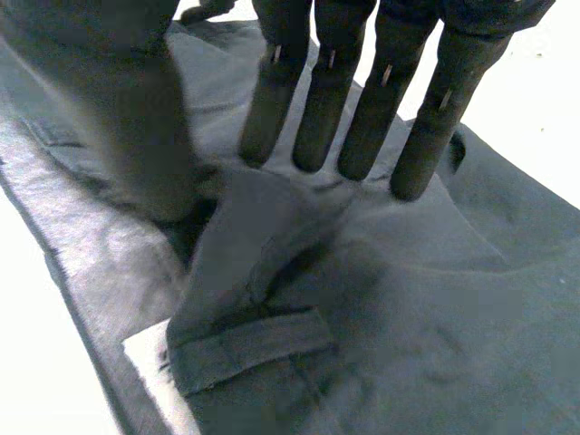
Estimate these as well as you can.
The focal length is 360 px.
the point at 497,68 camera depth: 23.6 inches
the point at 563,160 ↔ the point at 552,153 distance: 0.8 inches
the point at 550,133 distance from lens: 22.7 inches
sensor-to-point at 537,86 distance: 22.6 inches
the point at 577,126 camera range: 21.8 inches
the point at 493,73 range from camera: 23.9 inches
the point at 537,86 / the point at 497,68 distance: 2.7 inches
